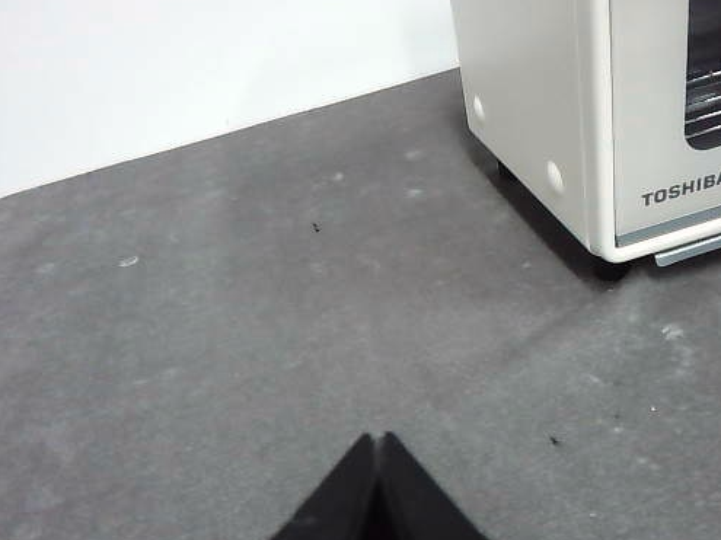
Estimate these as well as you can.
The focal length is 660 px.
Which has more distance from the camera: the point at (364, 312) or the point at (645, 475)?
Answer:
the point at (364, 312)
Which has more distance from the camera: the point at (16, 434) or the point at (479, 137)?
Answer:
the point at (479, 137)
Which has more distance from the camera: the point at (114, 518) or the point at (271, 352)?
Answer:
the point at (271, 352)
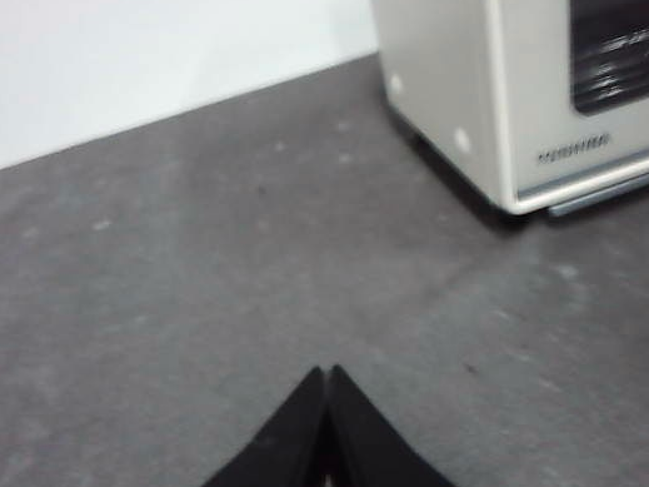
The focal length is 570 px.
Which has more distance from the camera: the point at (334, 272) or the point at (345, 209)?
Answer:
the point at (345, 209)
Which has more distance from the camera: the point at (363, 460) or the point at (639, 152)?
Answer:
the point at (639, 152)
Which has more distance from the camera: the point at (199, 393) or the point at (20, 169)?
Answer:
the point at (20, 169)
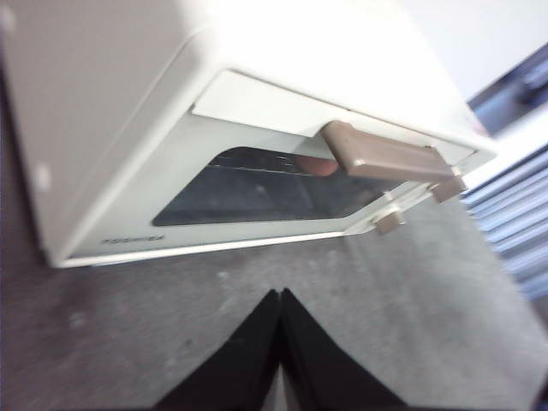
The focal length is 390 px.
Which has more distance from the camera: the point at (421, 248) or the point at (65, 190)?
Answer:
the point at (421, 248)
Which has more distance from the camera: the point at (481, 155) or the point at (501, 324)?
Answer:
the point at (501, 324)
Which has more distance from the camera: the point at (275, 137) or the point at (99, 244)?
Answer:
the point at (99, 244)
